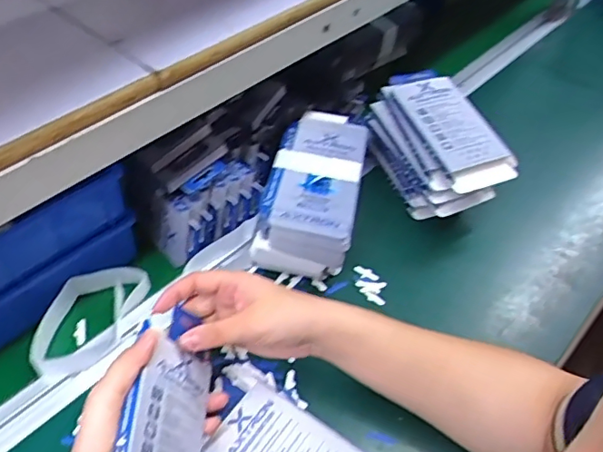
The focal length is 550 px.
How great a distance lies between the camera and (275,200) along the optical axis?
0.546m

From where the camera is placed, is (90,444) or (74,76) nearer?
(90,444)

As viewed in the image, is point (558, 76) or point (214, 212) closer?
point (214, 212)

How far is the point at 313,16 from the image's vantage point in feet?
1.634

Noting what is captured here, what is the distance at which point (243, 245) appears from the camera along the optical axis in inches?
23.83

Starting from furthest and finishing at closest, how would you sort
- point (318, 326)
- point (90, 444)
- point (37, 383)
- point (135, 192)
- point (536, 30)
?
point (536, 30) > point (135, 192) > point (37, 383) > point (318, 326) > point (90, 444)

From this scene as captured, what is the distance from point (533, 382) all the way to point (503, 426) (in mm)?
42

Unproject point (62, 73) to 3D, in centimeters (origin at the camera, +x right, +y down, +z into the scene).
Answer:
(-23.5, -14.9, 54.1)

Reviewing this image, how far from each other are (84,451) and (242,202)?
0.939ft

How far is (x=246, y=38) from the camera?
46.6 cm

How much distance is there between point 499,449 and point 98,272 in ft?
1.297

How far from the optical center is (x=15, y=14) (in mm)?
503

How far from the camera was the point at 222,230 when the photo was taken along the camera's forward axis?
23.33 inches

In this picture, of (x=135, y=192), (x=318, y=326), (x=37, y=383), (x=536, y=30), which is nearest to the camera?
(x=318, y=326)

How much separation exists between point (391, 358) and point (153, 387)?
0.186m

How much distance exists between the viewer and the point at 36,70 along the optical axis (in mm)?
539

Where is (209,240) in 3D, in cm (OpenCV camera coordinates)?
(-9.9, 1.6, 59.1)

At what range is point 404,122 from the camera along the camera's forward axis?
621 millimetres

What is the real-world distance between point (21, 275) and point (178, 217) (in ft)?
0.491

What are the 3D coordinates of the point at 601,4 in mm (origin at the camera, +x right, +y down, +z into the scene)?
(517, -382, 951)

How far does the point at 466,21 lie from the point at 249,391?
2.304 feet

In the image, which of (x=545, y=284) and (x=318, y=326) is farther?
(x=545, y=284)

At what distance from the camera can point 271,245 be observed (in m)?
0.545
